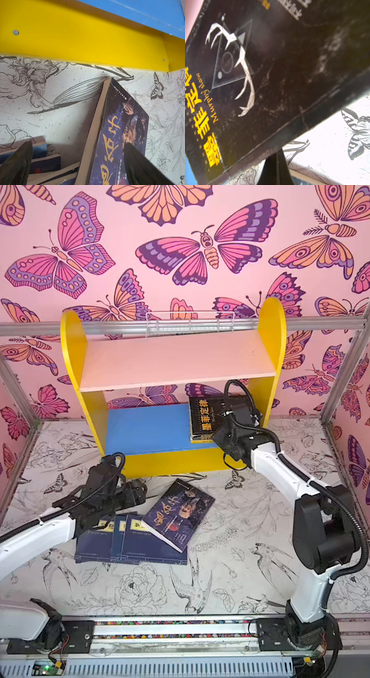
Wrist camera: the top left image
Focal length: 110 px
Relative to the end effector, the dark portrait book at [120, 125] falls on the right.
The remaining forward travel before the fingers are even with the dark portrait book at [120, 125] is 10 cm.
